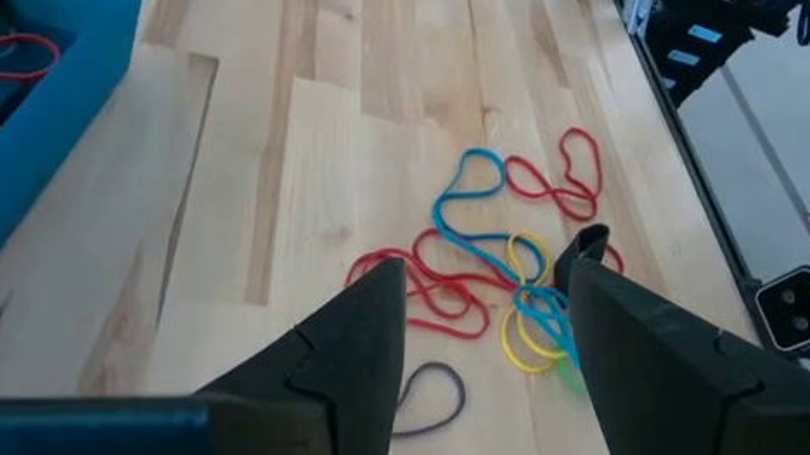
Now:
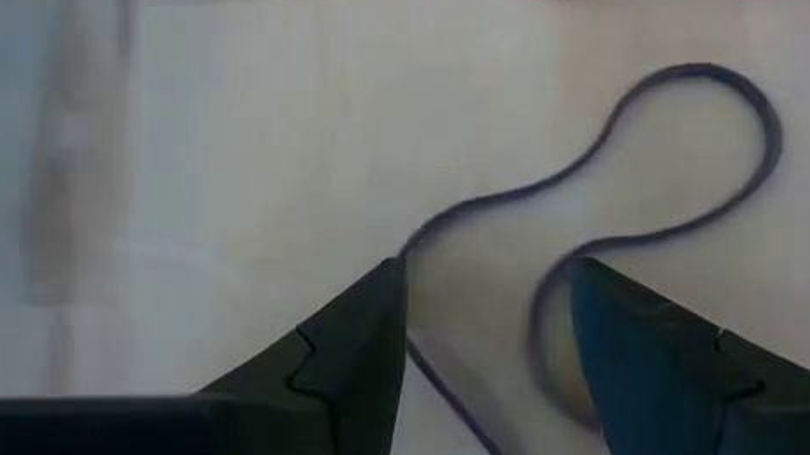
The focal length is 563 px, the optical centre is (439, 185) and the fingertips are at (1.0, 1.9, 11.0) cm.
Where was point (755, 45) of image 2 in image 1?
[451, 359]
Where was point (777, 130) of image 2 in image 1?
[464, 393]
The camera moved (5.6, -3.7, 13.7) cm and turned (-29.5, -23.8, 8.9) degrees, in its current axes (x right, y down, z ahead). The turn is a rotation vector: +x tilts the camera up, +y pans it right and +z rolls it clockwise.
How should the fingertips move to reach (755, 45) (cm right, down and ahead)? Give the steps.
Same point in image 1: (451, 359)
Lens distortion: too large to triangulate
Estimated depth ≈ 11.1 cm
Right of the camera = (x − centre x) × depth ÷ focal length = (755 − 439) × 11.1 ÷ 563 = 6.2 cm
Down from the camera = (y − centre y) × depth ÷ focal length = (45 − 185) × 11.1 ÷ 563 = -2.8 cm
From the fingertips = (right, down, depth) − fingertips = (6.2, -2.8, 11.1) − (1.0, 1.9, 11.0) = (5.2, -4.7, 0.1) cm
Between the fingers? no
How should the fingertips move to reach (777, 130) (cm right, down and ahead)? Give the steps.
Same point in image 1: (464, 393)
Lens distortion: too large to triangulate
Estimated depth ≈ 10.8 cm
Right of the camera = (x − centre x) × depth ÷ focal length = (777 − 439) × 10.8 ÷ 563 = 6.5 cm
Down from the camera = (y − centre y) × depth ÷ focal length = (130 − 185) × 10.8 ÷ 563 = -1.1 cm
From the fingertips = (right, down, depth) − fingertips = (6.5, -1.1, 10.8) − (1.0, 1.9, 11.0) = (5.5, -3.0, -0.2) cm
Between the fingers? no
